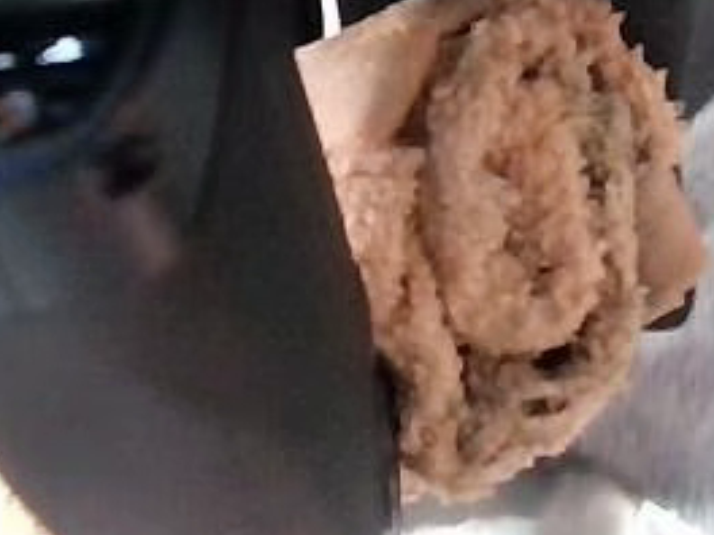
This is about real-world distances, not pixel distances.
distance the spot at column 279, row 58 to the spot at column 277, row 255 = 1.5 centimeters
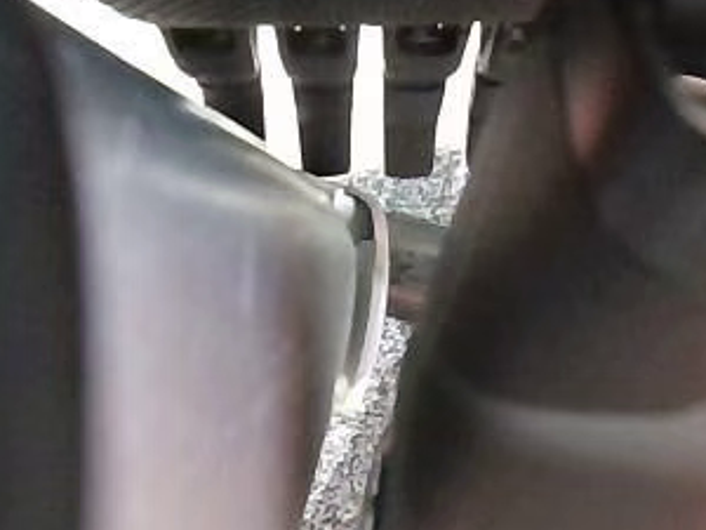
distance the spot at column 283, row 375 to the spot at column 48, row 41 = 5.8 centimeters
